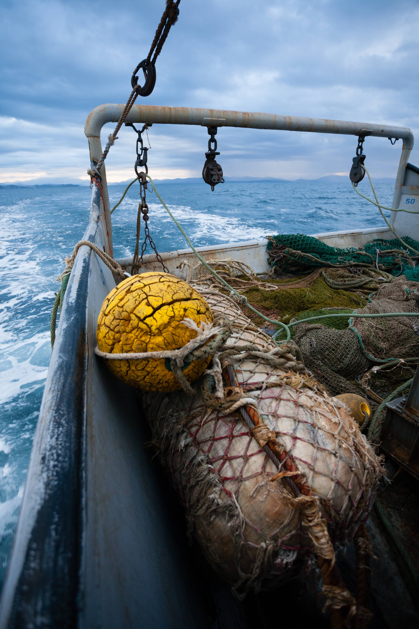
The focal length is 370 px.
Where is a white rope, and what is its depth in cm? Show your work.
Pixel: (169, 353)
Opposite edges: (96, 355), (220, 329)
Apparent size = sqrt((220 - 96)^2 + (355 - 329)^2) = 127 px
Physical size: about 36.7 cm
Depth = focal length * physical size / apparent size = 370 * 36.7 / 127 = 106.9 cm
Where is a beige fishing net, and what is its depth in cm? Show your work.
Pixel: (244, 473)
Opposite edges: (198, 287), (337, 604)
Apparent size = sqrt((337 - 198)^2 + (604 - 287)^2) = 346 px
Physical size: about 97.9 cm
Depth = focal length * physical size / apparent size = 370 * 97.9 / 346 = 104.7 cm
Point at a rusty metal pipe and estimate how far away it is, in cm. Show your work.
Pixel: (250, 124)
Opposite edges: (89, 114), (413, 141)
Apparent size = sqrt((413 - 89)^2 + (141 - 114)^2) = 325 px
Physical size: about 248.8 cm
Depth = focal length * physical size / apparent size = 370 * 248.8 / 325 = 283.2 cm
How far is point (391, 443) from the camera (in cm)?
160.4
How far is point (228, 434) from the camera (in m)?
1.090
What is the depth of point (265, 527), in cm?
97.4
